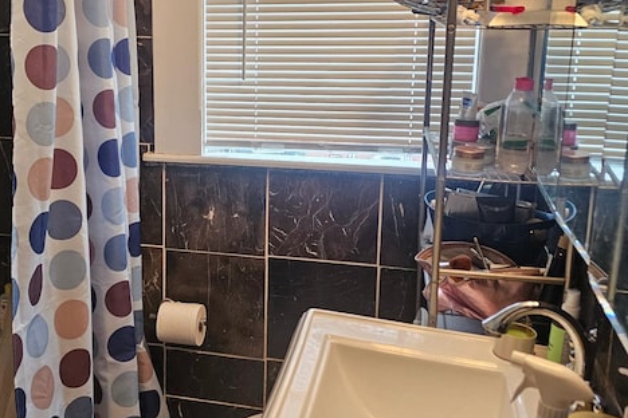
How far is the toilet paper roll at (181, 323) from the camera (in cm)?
207.2
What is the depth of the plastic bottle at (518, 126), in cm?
147.9
